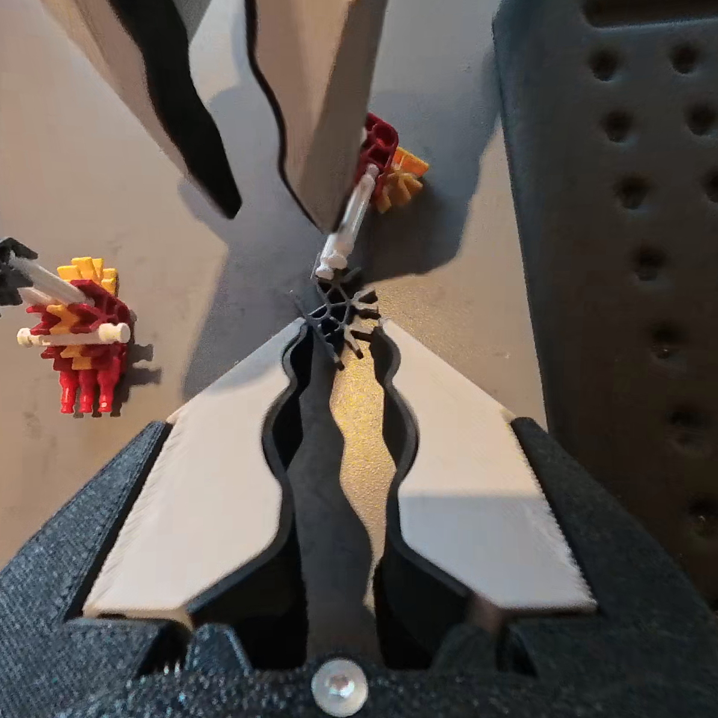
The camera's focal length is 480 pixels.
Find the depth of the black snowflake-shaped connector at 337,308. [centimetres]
About 15.4 centimeters.

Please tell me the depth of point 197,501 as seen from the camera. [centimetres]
About 7.6 centimeters.

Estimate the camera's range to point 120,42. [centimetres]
About 10.5 centimeters.

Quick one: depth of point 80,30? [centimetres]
About 10.6 centimeters.

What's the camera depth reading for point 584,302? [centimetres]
About 13.4 centimeters.

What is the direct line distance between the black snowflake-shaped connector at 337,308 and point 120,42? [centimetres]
About 8.4 centimeters.

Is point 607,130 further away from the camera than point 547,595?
Yep.

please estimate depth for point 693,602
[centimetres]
About 6.3 centimeters.

